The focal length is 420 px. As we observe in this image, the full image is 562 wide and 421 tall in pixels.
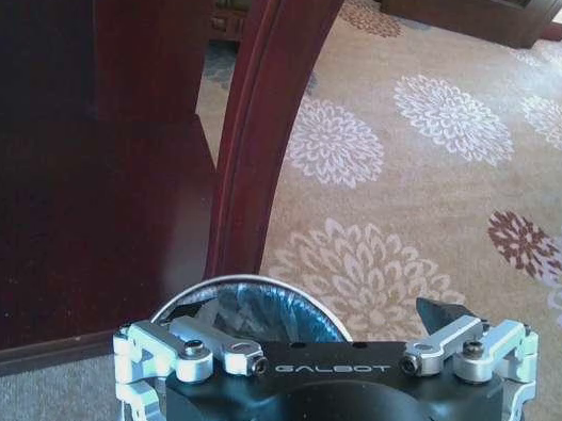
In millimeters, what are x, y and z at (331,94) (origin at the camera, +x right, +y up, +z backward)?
(146, 336, -1200)

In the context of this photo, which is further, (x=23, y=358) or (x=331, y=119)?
(x=331, y=119)

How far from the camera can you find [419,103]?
1.317 m

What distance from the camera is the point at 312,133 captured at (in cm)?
105.5

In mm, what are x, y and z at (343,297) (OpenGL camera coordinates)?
(117, -162, -767)

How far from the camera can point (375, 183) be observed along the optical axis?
1.000 m

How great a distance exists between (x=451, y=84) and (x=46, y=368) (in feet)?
4.820

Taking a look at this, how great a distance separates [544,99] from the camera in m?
1.665

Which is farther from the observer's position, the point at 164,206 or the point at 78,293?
the point at 164,206

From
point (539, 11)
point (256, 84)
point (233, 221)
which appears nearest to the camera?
point (256, 84)

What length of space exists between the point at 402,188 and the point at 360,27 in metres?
0.844

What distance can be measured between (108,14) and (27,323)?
45.6 centimetres

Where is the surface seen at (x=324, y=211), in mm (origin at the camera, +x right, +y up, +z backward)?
(95, -2, -892)

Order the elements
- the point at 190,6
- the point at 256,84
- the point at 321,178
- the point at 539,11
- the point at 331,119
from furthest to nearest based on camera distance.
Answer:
the point at 539,11, the point at 331,119, the point at 321,178, the point at 190,6, the point at 256,84

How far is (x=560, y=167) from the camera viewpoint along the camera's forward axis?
1.329 metres

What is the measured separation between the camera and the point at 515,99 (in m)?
1.573

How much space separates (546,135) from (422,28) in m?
0.694

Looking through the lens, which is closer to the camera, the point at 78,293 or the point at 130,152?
the point at 78,293

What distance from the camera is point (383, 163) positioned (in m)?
1.059

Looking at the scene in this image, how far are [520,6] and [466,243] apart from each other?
147.5 cm

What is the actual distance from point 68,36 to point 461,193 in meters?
0.932

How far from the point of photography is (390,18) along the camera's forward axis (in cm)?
171.2

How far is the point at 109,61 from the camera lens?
0.698 metres
